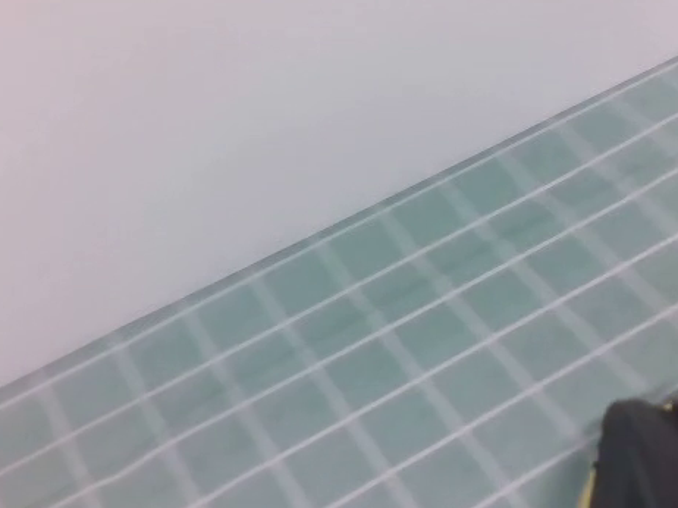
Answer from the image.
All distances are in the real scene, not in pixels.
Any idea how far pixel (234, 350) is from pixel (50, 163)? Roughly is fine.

17 cm.

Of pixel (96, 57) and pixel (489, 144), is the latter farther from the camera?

Yes.

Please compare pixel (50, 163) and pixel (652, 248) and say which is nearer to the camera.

Pixel (50, 163).

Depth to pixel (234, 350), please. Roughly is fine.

56 cm.

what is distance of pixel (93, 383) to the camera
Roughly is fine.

55 cm.

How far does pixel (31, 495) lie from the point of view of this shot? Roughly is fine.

51 cm.

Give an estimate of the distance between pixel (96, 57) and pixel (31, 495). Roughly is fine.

25 cm.

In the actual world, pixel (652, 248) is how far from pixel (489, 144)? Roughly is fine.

14 cm.

